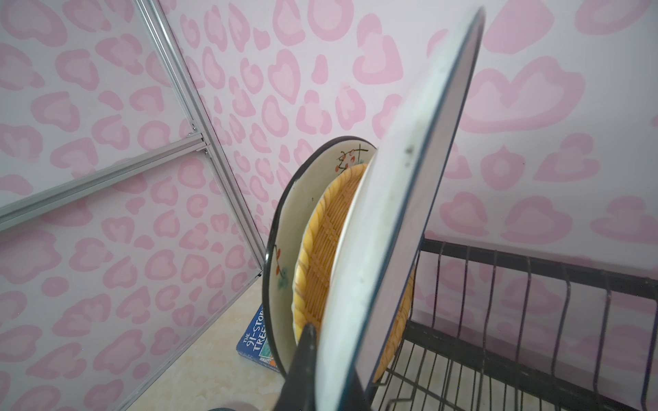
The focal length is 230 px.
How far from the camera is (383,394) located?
0.362m

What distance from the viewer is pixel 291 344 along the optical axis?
147mm

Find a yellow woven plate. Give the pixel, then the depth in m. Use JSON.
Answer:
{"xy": [320, 256], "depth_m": 0.155}

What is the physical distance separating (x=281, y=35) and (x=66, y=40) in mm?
400

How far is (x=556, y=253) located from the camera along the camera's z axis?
27.1 centimetres

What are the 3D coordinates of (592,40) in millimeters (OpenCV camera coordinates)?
(225, -127, 190)

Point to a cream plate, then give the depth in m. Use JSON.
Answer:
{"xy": [285, 248], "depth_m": 0.142}

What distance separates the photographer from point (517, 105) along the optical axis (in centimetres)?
23.4

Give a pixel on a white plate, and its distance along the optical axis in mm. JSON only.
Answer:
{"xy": [392, 231], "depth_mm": 62}

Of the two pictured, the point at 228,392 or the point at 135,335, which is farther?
the point at 135,335

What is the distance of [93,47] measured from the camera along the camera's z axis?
437mm

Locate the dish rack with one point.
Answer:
(534,270)

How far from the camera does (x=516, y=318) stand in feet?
1.100

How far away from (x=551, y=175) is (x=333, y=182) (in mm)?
248

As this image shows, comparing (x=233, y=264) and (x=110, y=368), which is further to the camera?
(x=233, y=264)

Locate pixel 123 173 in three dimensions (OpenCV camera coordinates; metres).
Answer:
(-0.395, -0.061, 0.461)

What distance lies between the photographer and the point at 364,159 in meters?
0.211

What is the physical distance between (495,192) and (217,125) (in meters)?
0.576

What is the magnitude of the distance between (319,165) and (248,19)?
1.182ft

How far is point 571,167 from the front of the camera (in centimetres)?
23.0

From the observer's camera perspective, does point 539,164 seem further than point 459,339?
No
